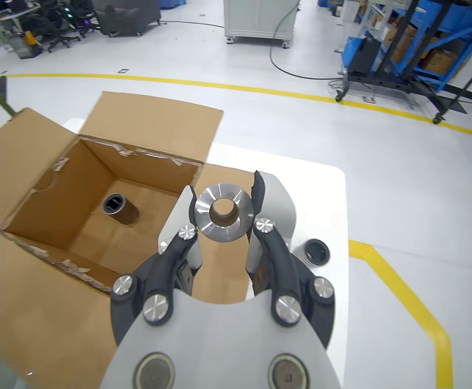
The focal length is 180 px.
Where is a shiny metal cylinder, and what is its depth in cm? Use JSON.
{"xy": [241, 213], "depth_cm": 10.4}
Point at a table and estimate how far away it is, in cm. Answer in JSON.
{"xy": [313, 192], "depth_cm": 45.7}
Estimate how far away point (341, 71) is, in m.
2.023
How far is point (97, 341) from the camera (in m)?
0.183
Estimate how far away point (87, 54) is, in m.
2.654
